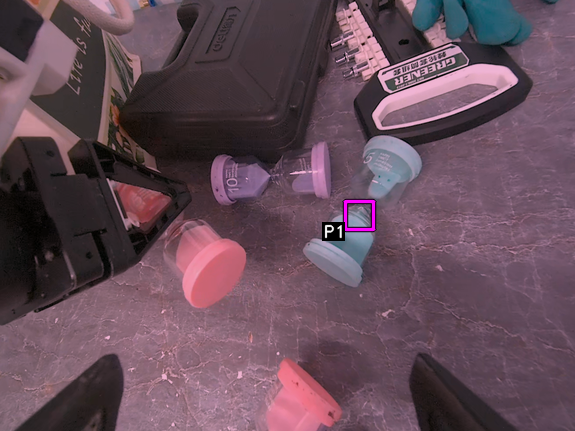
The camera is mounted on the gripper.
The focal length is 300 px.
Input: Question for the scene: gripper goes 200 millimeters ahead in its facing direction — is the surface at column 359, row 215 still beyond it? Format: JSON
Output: {"result": false}
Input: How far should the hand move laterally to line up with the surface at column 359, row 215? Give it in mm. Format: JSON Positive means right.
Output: {"right_mm": 64}
